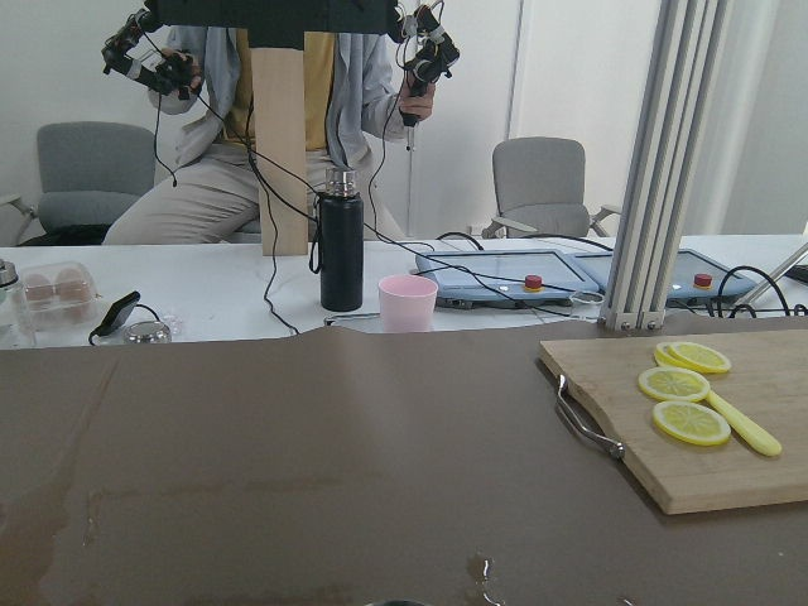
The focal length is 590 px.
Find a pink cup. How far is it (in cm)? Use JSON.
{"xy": [405, 296], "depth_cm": 75.6}
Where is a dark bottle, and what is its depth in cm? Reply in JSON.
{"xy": [341, 213], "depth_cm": 90.4}
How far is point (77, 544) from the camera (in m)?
0.37
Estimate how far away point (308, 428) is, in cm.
48.9
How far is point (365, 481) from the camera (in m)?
0.43
